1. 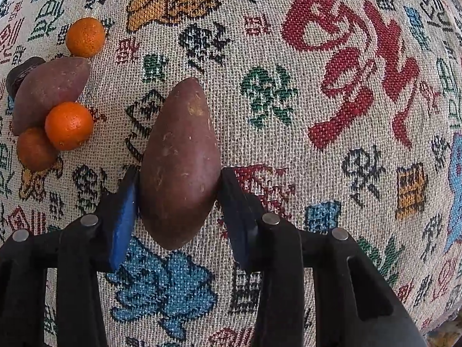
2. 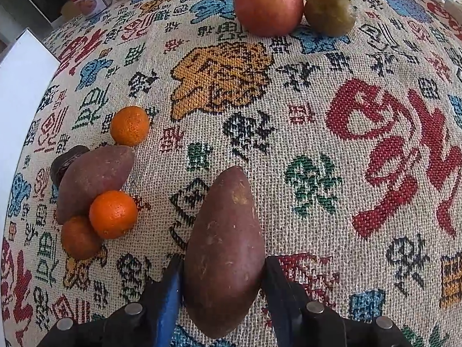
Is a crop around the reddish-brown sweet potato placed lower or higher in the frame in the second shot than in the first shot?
lower

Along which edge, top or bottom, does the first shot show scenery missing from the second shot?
bottom

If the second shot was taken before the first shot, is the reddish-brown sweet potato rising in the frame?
yes

